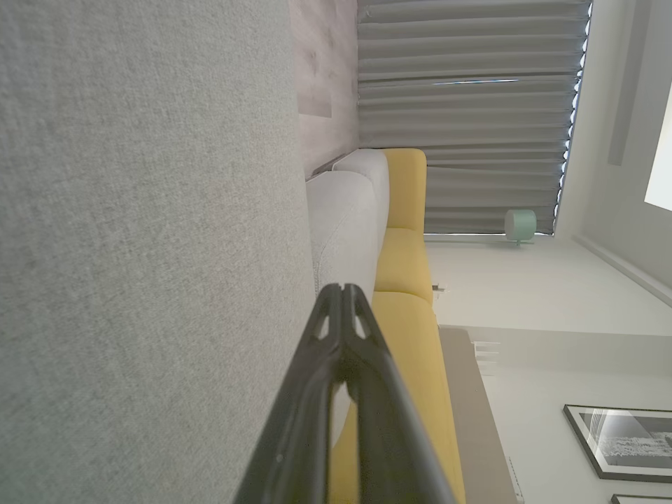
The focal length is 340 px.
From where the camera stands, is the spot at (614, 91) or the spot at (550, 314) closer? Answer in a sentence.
In the comparison between the spot at (614, 91) and the spot at (550, 314), the closer to the camera is the spot at (550, 314).
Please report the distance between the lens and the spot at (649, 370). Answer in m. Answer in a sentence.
The depth at the spot at (649, 370) is 1.92 m.
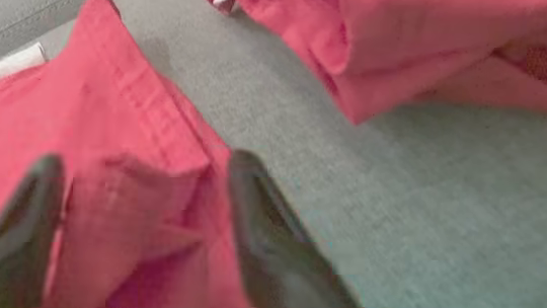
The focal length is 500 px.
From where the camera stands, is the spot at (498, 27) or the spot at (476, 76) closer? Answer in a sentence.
In the comparison between the spot at (498, 27) and the spot at (476, 76), the closer to the camera is the spot at (498, 27).
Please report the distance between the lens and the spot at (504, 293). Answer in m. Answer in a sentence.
The depth at the spot at (504, 293) is 0.13 m.
